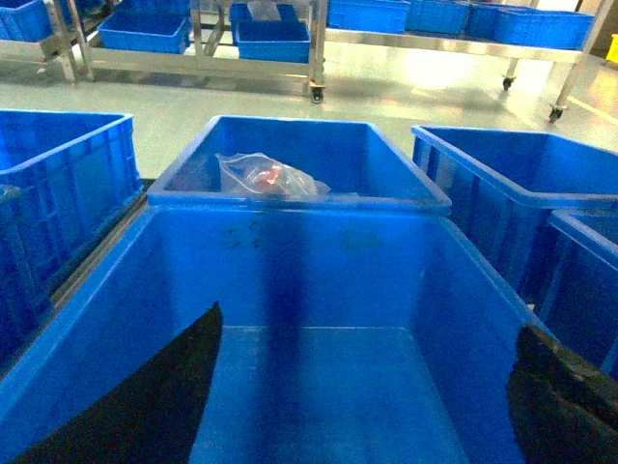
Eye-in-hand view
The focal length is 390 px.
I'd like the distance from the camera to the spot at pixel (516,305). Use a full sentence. Measured from the camera, the spot at pixel (516,305) is 28.6 centimeters away.
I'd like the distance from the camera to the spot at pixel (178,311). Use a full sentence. Measured from the camera, the spot at pixel (178,311) is 44.4 centimeters away.
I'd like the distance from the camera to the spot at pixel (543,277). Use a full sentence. Measured from the camera, the spot at pixel (543,277) is 48.2 centimeters away.
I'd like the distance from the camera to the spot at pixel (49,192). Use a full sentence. Measured from the camera, the spot at pixel (49,192) is 51.5 centimeters away.
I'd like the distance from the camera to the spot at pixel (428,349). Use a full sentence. Measured from the camera, the spot at pixel (428,349) is 43.3 centimeters away.
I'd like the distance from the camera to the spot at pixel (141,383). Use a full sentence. Measured from the camera, the spot at pixel (141,383) is 7.2 centimeters away.
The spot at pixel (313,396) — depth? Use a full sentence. As far as I can tell, the spot at pixel (313,396) is 39.4 centimeters from the camera.
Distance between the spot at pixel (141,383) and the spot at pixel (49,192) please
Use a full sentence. The vector from the spot at pixel (141,383) to the spot at pixel (49,192) has a length of 55.5 centimeters.
